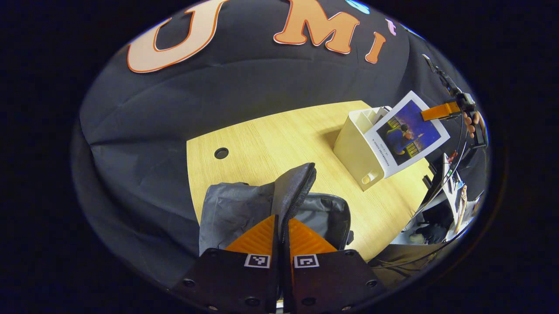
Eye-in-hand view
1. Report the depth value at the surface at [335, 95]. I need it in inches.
26.5 in
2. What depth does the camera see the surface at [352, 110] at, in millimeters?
752 mm
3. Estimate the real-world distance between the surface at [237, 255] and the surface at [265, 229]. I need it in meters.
0.048 m
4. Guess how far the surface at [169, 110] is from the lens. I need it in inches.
14.0 in
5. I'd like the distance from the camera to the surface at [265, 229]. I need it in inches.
4.3 in
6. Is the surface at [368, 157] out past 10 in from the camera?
Yes
